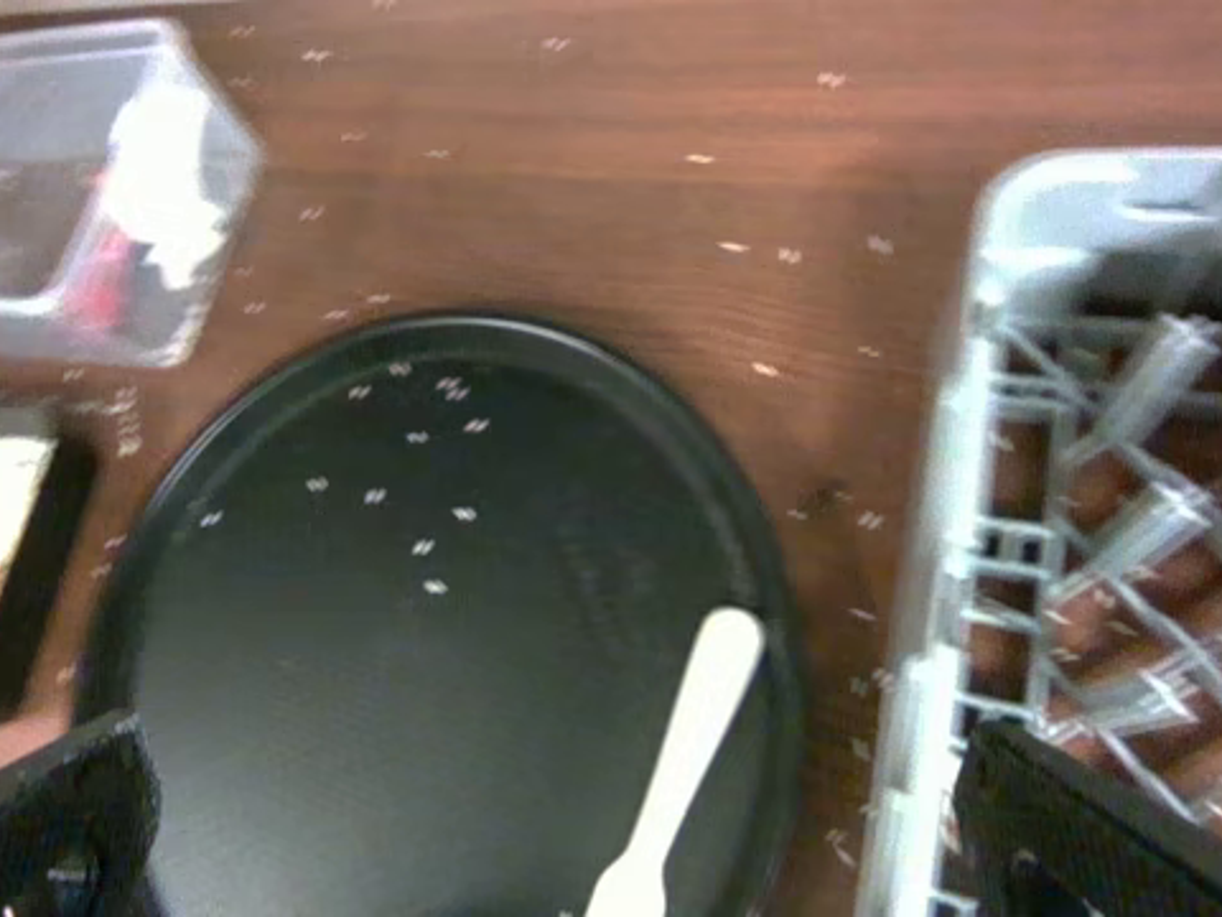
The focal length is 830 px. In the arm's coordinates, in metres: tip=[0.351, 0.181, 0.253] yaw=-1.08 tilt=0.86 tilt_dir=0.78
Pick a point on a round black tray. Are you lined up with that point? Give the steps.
Round black tray: pixel (446, 536)
Where the gripper would land if lowered vertically: (758, 783)
Error right in the picture ≈ -0.137 m
Error up in the picture ≈ 0.112 m
Picture right, in the arm's axes = (cos(yaw), sin(yaw)) = (cos(-1.08), sin(-1.08)) = (0.471, -0.882)
Picture up, in the arm's axes = (-sin(yaw), cos(yaw)) = (0.882, 0.471)
Move = error right × picture right + error up × picture up = -0.137 × (0.471, -0.882) + 0.112 × (0.882, 0.471) = (0.034, 0.174) m
New position = tip + move = (0.351, 0.181) + (0.034, 0.174) = (0.385, 0.355) m
Distance to move = √(0.034² + 0.174²) = 0.177 m
Lined up (within 0.02 m)? 0.177 ≥ 0.02, so no
